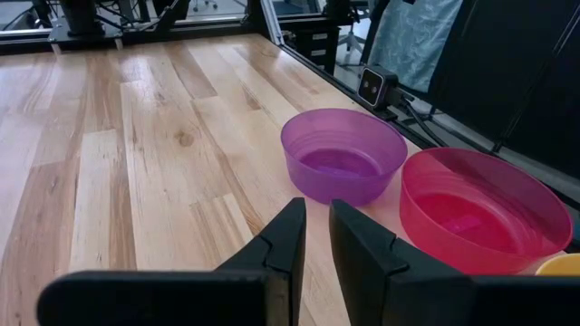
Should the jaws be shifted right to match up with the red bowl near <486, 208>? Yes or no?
yes
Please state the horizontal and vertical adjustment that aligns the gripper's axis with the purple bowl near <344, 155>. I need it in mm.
Move 49 mm right and 47 mm down.
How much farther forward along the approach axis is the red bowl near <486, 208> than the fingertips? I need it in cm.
Around 14.3 cm forward.
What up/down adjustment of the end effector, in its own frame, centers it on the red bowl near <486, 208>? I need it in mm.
You'd move 73 mm down.
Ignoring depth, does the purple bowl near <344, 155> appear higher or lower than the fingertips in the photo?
In the photo, the purple bowl near <344, 155> appears higher than the fingertips.
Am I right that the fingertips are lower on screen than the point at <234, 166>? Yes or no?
Yes.
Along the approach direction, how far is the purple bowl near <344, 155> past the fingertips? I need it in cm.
22.2 cm or so.
